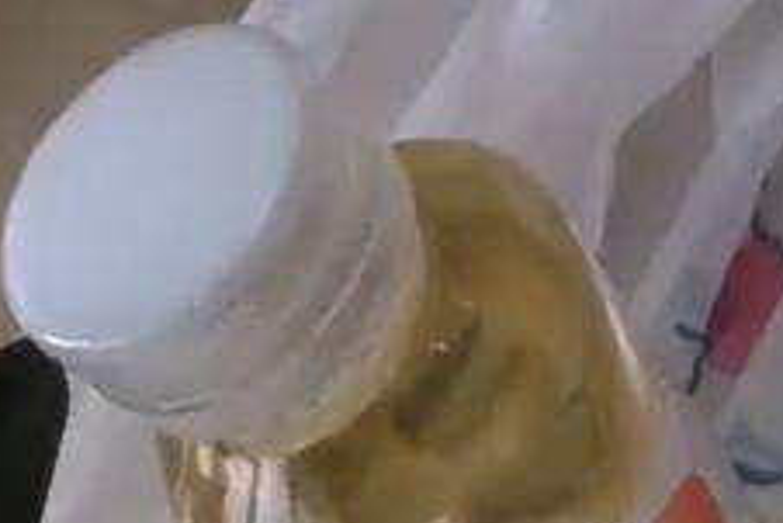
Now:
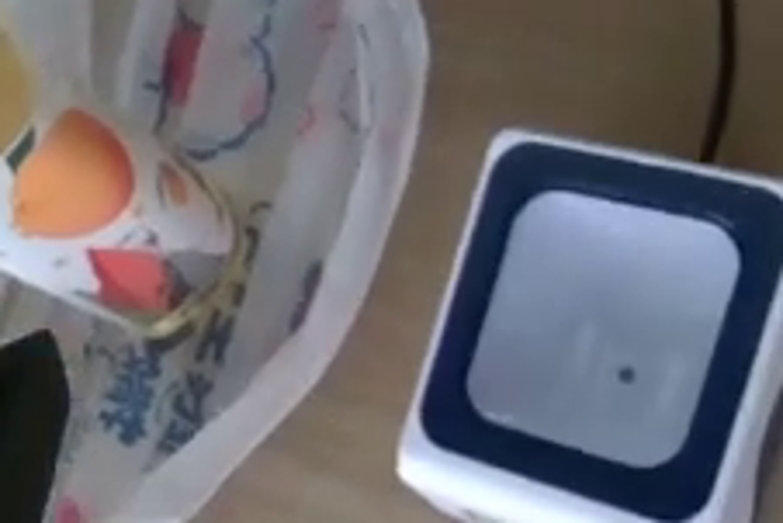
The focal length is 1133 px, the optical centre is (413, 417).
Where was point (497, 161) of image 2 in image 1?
out of view
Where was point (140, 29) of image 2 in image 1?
[686, 234]
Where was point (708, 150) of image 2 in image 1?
out of view
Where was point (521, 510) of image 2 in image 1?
out of view
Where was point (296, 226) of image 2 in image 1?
out of view
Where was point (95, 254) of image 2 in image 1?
out of view
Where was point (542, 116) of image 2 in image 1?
out of view
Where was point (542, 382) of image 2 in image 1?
out of view
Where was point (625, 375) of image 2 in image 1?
out of view
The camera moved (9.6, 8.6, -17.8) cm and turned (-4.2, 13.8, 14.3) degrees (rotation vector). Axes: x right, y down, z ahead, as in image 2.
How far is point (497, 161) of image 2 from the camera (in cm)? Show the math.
In image 1: out of view, so can't triangulate
Estimated depth ≈ 32.3 cm
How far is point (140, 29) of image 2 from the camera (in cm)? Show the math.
In image 1: (686, 234)
Lens distortion: small
Corrected for the turn = (686, 234) rotated by (4.2, -13.8, -14.3) degrees = (350, 125)
Shift in x = 350 - 140 = 210 px
Pixels from centre = 350 - 413 = -63 px
Depth = (focal length * move right - pixels from centre * move ahead) / shift = (1133 * 9.6 - (-63) * (-17.8)) / 210 = (10876.8 - 1121.4) / 210 = 9755.4 / 210 = 46.5 cm
